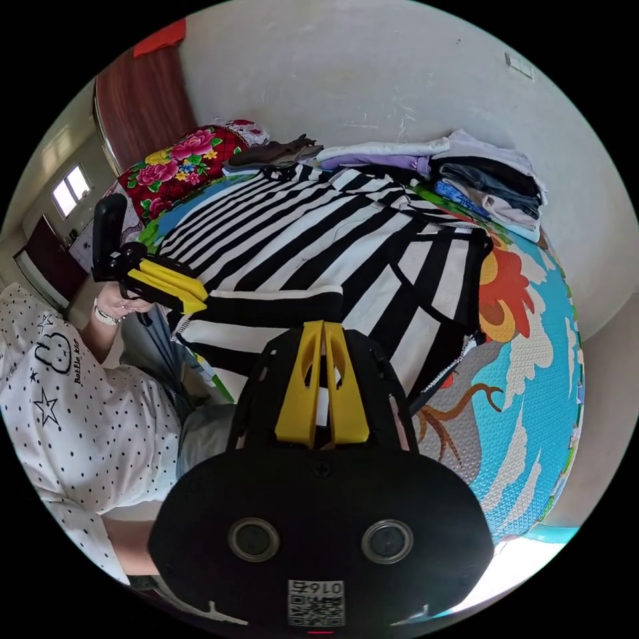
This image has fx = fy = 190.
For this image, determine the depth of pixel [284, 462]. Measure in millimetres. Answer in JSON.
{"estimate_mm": 46}
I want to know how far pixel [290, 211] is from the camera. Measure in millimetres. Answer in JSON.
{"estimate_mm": 435}
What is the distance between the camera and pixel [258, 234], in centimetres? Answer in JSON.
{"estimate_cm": 38.7}
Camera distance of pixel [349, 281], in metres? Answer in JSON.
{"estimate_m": 0.279}
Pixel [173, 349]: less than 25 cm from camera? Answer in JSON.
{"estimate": false}
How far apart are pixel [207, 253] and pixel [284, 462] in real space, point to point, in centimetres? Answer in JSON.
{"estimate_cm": 47.0}
